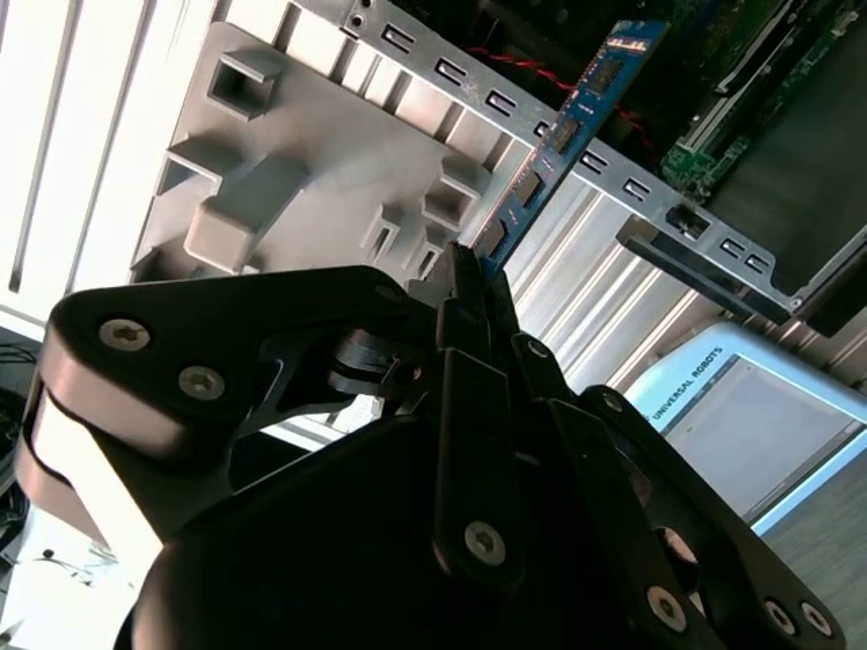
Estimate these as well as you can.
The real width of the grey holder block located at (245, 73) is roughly 0.04 metres.
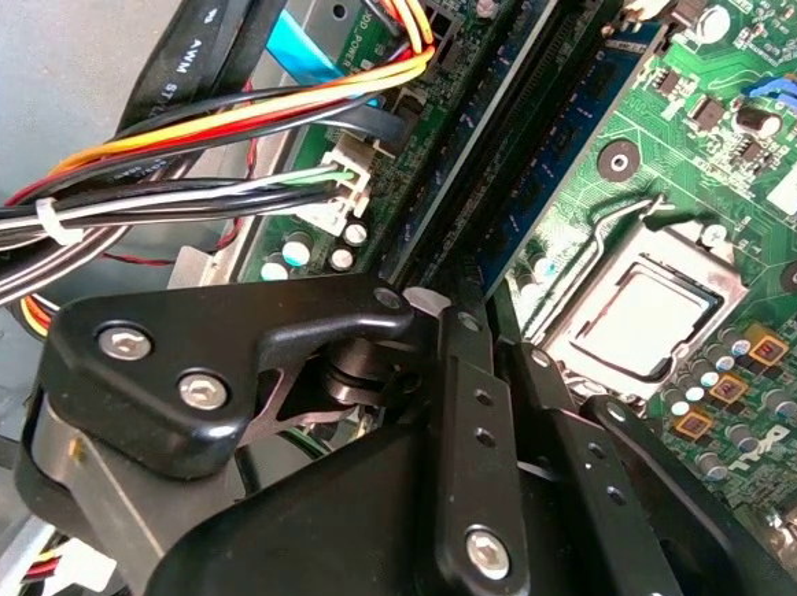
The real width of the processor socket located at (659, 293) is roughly 0.05 metres.
